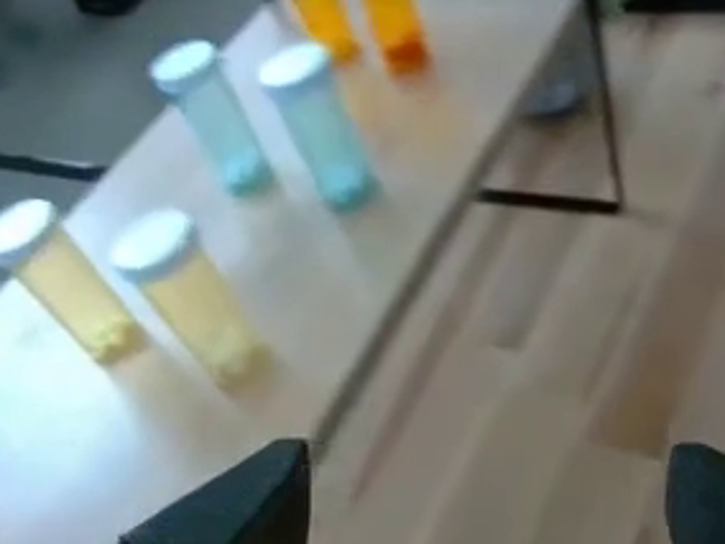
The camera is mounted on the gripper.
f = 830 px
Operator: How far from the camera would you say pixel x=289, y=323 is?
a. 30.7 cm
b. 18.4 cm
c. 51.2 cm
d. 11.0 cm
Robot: a. 30.7 cm
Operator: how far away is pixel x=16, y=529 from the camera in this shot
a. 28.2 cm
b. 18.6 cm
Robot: a. 28.2 cm
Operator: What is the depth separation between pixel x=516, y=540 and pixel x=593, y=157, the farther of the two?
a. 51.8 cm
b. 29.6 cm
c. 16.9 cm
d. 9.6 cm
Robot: c. 16.9 cm
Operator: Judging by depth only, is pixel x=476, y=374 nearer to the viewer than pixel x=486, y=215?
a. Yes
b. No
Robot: a. Yes
